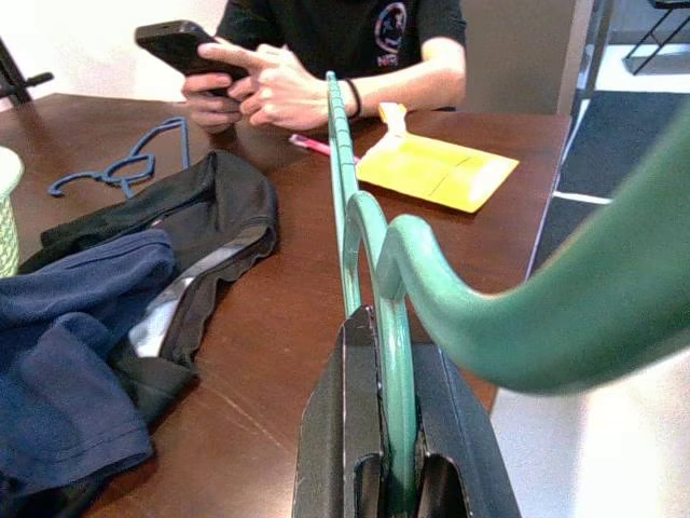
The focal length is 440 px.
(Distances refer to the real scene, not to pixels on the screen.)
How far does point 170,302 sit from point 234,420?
0.12 m

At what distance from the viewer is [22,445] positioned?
213 mm

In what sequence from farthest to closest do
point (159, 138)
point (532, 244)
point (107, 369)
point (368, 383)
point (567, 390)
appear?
point (159, 138), point (532, 244), point (107, 369), point (368, 383), point (567, 390)

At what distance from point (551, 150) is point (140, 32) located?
447mm

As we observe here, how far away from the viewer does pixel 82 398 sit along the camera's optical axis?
0.775 ft

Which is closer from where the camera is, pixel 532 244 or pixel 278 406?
pixel 278 406

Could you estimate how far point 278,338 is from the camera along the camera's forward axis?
0.30 meters

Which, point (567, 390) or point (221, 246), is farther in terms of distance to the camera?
point (221, 246)

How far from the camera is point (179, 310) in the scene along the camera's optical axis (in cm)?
32.8

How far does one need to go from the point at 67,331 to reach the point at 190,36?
12.37 inches

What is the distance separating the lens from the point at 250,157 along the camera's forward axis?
21.98 inches

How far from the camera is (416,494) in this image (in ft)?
0.22

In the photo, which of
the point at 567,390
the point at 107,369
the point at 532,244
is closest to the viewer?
the point at 567,390

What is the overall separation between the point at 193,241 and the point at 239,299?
99mm

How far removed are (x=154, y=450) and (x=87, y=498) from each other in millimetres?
35

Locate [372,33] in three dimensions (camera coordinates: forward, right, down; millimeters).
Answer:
(810, 49, -397)

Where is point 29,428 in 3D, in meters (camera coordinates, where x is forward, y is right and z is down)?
(0.221, -0.159, 0.090)

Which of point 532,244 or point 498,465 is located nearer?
point 498,465

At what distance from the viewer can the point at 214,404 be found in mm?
264

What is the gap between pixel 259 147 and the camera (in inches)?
22.82

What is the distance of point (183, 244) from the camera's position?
39.6 cm

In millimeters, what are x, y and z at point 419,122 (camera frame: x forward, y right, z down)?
(580, 97, -168)

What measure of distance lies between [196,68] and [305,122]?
134 millimetres
